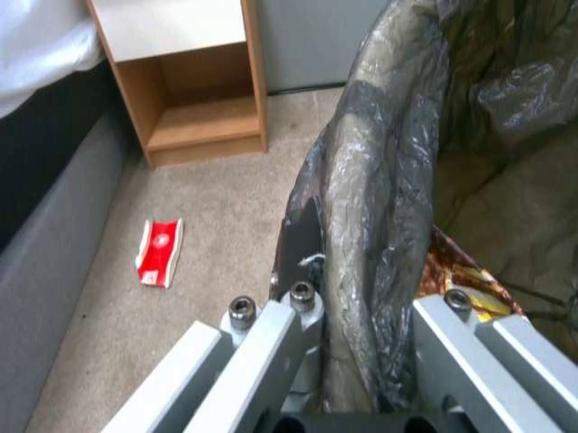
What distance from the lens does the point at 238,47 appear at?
3.555ft

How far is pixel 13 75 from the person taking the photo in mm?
532

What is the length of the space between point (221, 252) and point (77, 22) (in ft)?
1.758

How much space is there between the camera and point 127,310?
665mm

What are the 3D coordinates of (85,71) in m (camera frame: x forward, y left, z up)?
(0.760, 0.529, 0.292)

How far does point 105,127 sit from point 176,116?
0.235 meters

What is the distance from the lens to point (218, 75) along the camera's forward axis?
44.46 inches

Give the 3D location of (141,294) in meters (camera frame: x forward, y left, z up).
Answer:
(0.685, 0.344, -0.132)

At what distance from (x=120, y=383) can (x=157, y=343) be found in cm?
8.3

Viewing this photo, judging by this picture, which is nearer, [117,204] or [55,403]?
[55,403]

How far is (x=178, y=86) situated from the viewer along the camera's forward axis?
114.1 cm

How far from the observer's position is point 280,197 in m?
0.825

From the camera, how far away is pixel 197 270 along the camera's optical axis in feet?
2.322

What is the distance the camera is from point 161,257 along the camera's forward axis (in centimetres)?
72.8

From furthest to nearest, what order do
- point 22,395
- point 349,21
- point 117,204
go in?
1. point 349,21
2. point 117,204
3. point 22,395

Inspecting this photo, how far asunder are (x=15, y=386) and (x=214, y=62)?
2.996ft

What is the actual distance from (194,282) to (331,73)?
80.6 centimetres

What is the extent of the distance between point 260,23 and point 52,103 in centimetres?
67.3

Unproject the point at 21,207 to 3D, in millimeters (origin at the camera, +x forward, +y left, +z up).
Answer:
(552, 506, 17)

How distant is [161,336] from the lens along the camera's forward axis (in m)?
0.618

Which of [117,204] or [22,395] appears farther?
[117,204]

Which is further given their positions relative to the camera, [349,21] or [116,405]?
[349,21]

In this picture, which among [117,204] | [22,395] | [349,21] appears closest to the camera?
[22,395]
